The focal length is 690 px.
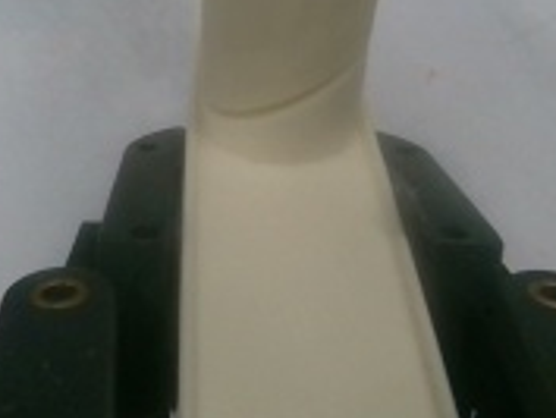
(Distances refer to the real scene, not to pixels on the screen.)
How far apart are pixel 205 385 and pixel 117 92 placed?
0.167 meters

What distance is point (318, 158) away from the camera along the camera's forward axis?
0.097 meters

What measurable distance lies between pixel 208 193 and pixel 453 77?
165 millimetres

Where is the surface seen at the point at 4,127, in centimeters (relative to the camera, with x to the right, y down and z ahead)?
(-9.1, -2.7, 21.8)

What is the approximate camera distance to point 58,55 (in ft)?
0.756

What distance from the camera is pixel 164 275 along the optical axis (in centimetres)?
8.0

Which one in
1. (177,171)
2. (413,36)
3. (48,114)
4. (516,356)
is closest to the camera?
(516,356)

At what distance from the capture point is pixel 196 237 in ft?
0.288

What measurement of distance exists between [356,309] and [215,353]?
0.017 meters

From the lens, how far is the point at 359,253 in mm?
87

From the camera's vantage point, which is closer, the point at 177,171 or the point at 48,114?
the point at 177,171

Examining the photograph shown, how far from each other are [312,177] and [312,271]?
0.016 m

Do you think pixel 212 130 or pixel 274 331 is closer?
pixel 274 331

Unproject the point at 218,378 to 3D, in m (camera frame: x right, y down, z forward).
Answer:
(-0.007, 0.019, 0.076)

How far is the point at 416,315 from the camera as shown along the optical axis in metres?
0.082

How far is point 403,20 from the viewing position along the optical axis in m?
0.245

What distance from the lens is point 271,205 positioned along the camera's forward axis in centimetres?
9.2

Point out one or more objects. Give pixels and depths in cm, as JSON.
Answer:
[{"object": "cream brush", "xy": [290, 309], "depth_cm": 8.2}]
